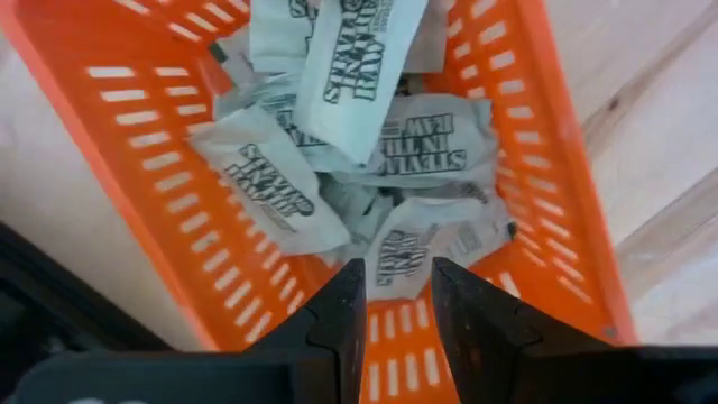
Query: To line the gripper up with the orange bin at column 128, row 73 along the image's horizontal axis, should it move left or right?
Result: Left.
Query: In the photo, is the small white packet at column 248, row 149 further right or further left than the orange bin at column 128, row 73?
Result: Right.
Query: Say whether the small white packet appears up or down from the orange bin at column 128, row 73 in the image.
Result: Down.
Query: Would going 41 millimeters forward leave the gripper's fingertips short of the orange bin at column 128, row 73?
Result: Nope.
